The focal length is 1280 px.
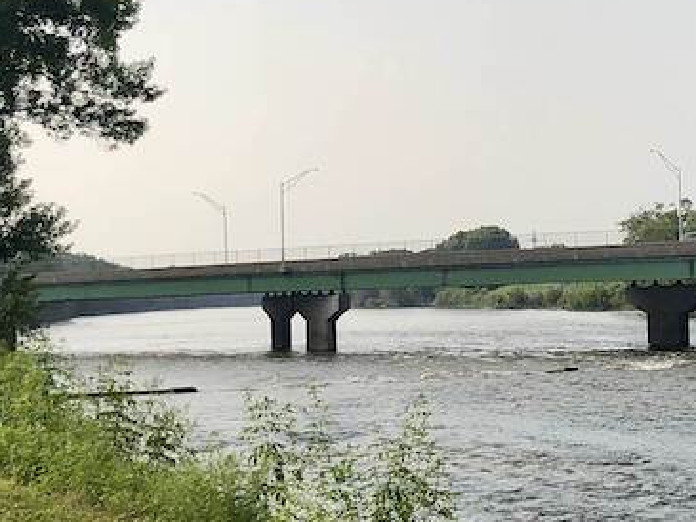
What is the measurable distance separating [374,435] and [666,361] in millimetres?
32474

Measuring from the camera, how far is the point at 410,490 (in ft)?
47.0

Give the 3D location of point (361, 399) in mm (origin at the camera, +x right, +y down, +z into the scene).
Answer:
(449, 4693, 43258)

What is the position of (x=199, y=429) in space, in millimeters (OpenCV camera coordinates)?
(-3793, 4310, 32491)

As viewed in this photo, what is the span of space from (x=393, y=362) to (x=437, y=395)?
20.1m

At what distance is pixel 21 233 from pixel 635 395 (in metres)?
20.0

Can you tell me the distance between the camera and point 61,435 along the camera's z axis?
1673 cm

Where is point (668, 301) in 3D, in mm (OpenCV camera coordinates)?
(18124, 2347, 72699)

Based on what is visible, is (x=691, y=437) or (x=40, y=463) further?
(x=691, y=437)

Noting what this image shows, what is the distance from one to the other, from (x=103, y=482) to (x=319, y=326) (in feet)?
213

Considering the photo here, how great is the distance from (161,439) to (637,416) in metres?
20.4

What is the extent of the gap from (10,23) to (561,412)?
793 inches

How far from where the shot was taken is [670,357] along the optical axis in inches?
2475

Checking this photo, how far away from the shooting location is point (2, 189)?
36522mm

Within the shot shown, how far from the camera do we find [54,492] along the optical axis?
14.5m

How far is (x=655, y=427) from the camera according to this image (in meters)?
32.0

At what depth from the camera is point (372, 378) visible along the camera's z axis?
53.9 meters

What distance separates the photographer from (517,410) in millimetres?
37103

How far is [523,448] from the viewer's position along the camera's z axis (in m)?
28.1
